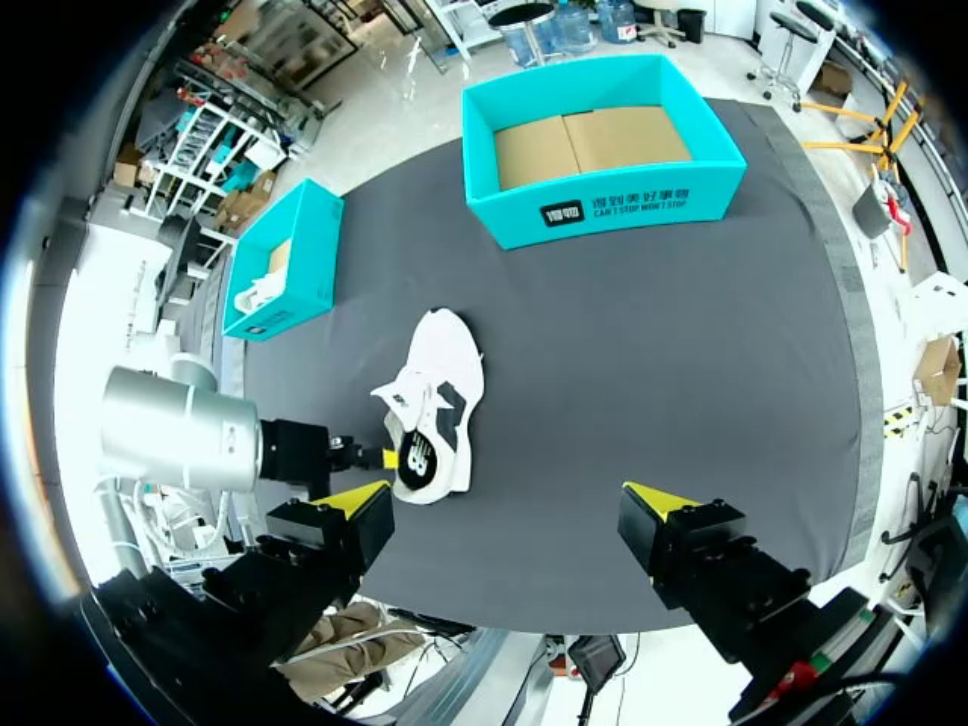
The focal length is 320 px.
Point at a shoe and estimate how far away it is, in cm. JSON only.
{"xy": [434, 394], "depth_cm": 42.0}
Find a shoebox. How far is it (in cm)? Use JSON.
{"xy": [590, 144], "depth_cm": 45.0}
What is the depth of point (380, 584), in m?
0.527
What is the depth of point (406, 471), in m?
0.422
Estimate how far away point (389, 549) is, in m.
0.522
